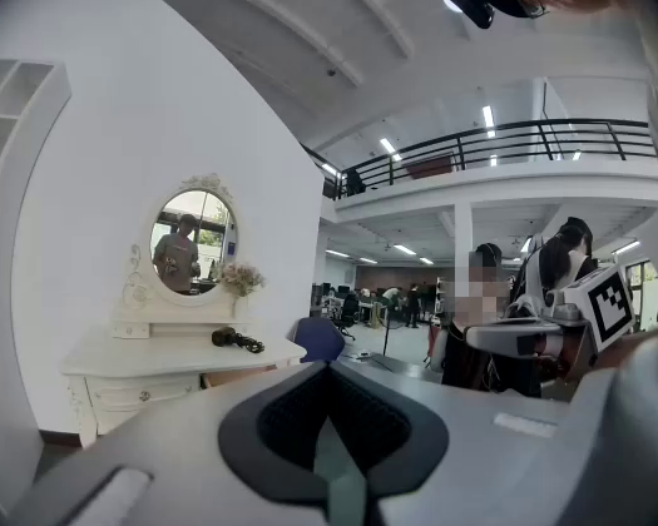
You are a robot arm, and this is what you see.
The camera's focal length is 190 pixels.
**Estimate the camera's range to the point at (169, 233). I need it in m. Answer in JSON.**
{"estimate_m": 0.774}

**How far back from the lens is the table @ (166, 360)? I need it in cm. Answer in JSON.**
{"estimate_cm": 49.2}

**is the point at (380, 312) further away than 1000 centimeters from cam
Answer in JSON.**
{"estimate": false}

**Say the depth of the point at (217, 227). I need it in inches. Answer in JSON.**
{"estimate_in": 37.7}

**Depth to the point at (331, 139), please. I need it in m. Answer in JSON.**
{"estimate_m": 4.360}

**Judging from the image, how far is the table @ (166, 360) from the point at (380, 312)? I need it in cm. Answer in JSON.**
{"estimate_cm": 574.7}

